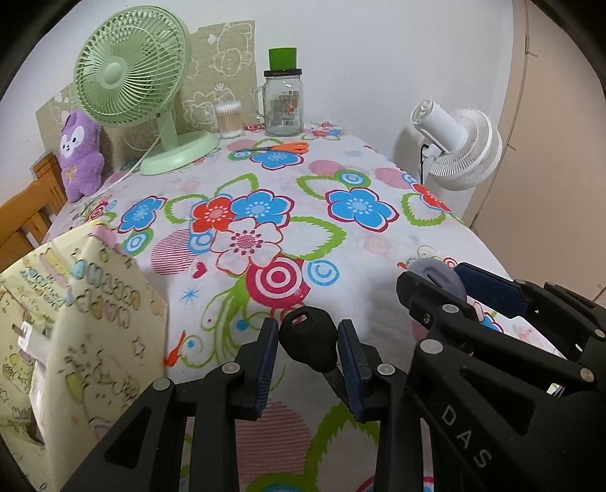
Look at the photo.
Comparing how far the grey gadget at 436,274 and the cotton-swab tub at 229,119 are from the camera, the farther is the cotton-swab tub.
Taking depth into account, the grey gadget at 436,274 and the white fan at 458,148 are sixty-one centimetres apart.
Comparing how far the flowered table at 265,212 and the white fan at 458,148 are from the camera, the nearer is the flowered table.
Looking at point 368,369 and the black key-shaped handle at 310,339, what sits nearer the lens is point 368,369.
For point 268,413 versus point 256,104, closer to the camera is point 268,413.
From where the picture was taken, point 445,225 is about twenty-four centimetres away.
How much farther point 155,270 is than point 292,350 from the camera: eight centimetres.
